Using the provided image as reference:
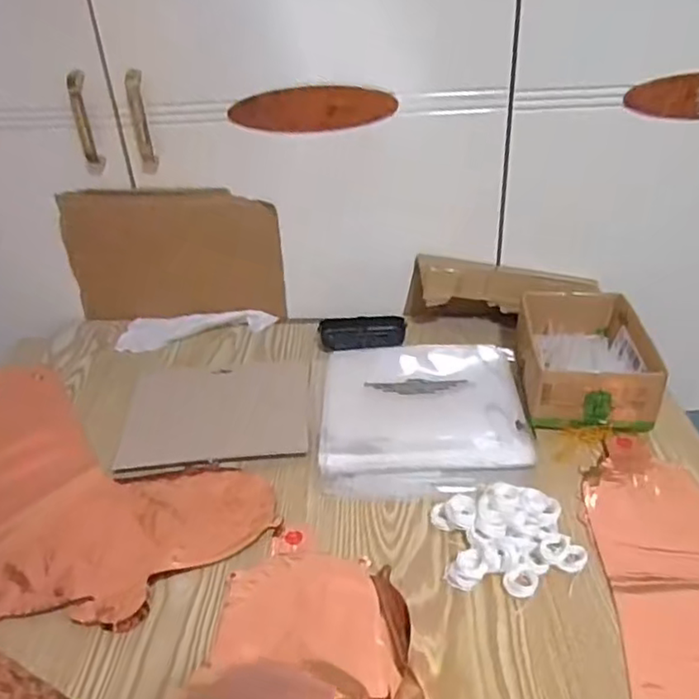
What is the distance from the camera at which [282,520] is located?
1.897ft

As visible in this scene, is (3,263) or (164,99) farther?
(3,263)

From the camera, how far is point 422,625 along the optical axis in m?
0.484

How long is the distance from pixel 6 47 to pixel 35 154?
19.7 cm

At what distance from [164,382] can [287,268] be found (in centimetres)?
28.9

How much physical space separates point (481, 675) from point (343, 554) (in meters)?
0.149

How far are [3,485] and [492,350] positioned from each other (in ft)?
1.772

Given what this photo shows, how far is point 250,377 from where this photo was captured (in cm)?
78.4

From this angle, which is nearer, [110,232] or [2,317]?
[110,232]

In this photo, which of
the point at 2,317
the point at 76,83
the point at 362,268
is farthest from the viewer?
the point at 2,317

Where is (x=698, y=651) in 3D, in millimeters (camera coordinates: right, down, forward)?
(248, 215, 448)

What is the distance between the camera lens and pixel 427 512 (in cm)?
58.1

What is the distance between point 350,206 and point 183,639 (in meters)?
0.713

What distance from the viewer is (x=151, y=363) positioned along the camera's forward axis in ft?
2.707

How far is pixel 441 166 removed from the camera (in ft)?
3.503

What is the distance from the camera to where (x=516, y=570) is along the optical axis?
1.670 feet

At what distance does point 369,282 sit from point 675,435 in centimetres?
56.4

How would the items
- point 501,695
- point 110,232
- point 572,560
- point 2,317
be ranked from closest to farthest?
1. point 501,695
2. point 572,560
3. point 110,232
4. point 2,317

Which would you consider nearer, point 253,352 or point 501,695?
point 501,695

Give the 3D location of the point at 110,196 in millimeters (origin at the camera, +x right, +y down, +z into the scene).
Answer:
(-308, -197, 836)

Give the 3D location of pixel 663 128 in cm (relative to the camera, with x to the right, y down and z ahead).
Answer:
(38.6, -27.2, 78.6)

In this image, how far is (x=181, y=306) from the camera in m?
0.912

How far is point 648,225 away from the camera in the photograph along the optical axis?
84.6 cm
